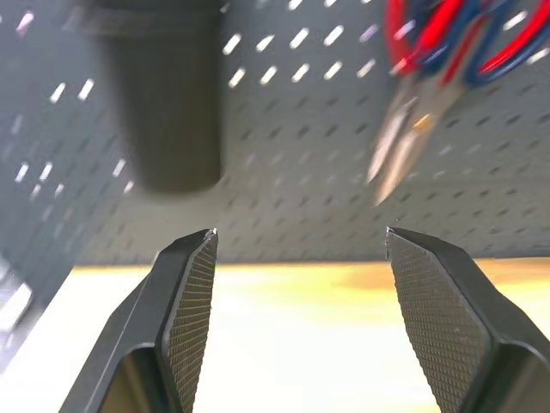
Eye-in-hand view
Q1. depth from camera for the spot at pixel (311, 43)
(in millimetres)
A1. 228 millimetres.

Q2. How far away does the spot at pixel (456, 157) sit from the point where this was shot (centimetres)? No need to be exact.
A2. 28 centimetres.

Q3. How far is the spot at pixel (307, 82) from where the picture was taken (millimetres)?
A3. 246 millimetres.

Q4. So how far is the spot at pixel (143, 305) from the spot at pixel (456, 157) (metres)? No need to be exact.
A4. 0.29 metres.

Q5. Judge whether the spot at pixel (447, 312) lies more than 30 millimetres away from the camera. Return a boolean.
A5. True

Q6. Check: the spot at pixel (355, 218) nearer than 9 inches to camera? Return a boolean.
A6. False

